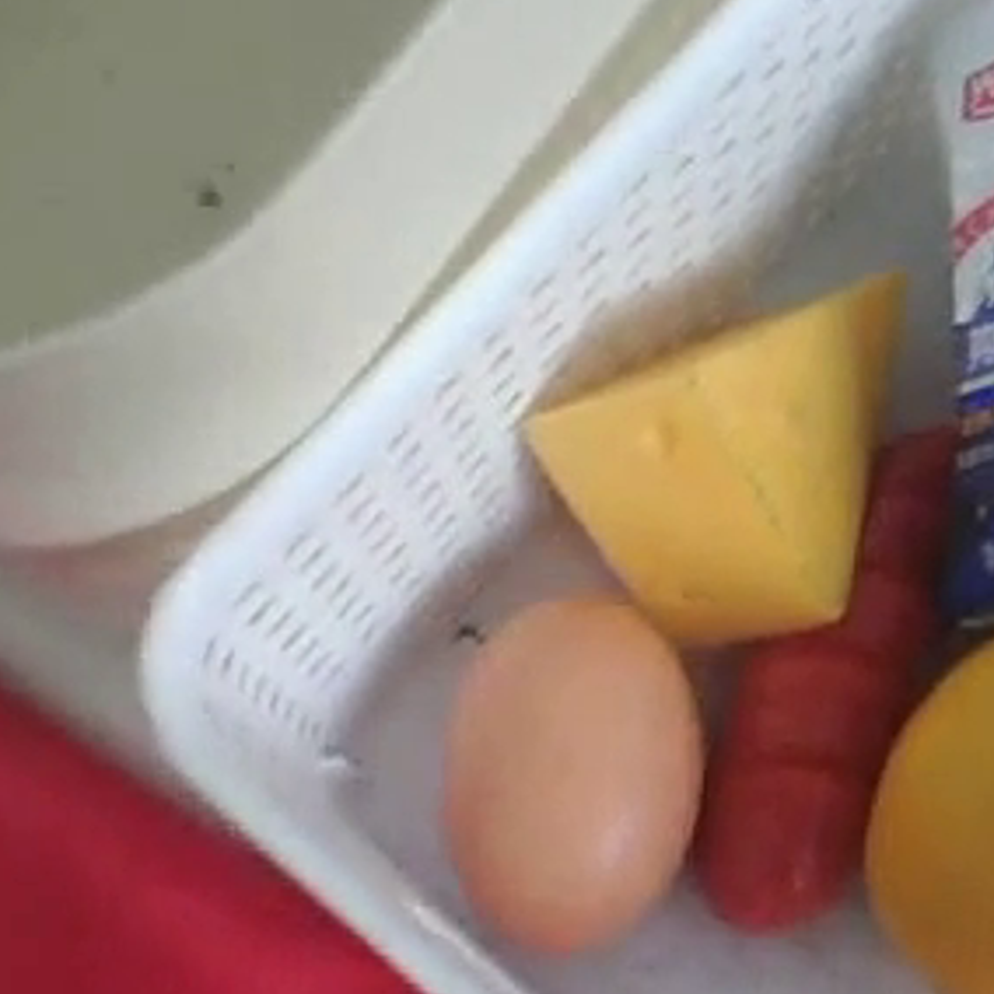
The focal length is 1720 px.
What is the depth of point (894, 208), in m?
0.316
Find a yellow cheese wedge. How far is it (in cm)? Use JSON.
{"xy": [705, 470], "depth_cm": 25.8}
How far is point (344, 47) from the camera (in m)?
0.329
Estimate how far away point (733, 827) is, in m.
0.271
